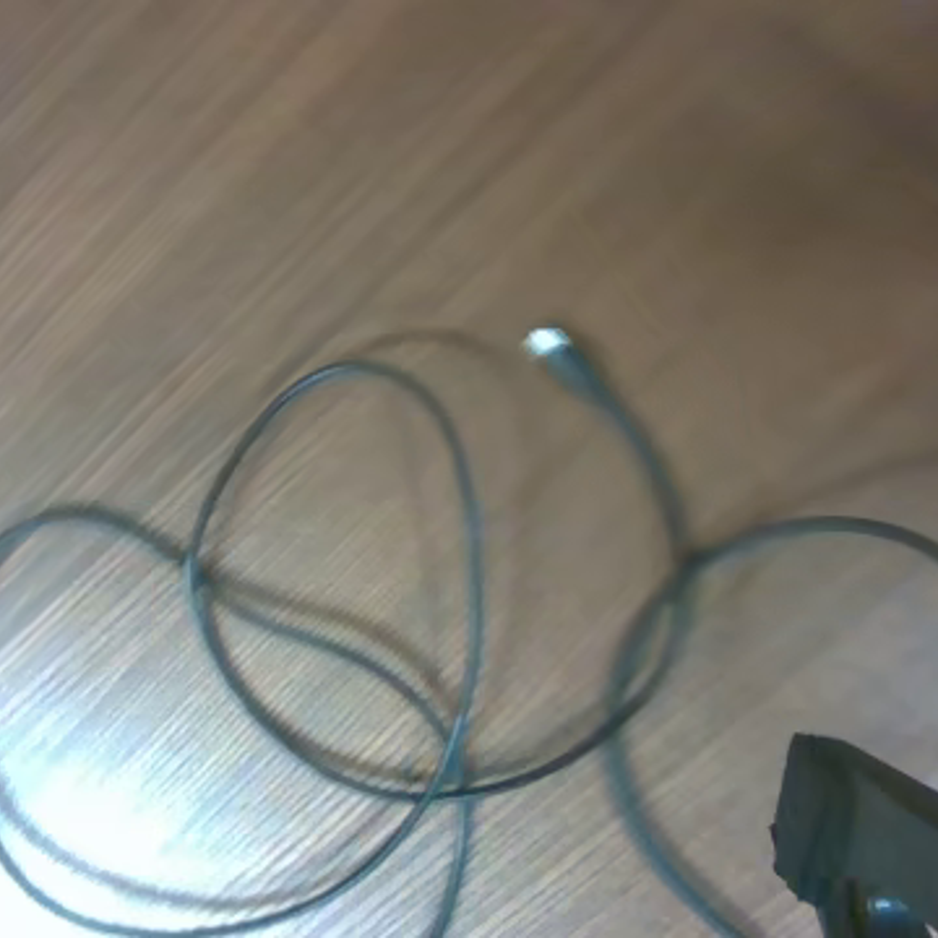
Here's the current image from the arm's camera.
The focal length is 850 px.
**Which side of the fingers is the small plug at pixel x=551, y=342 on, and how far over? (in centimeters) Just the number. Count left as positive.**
-4.9

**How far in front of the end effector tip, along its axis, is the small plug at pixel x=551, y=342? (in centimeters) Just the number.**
18.8

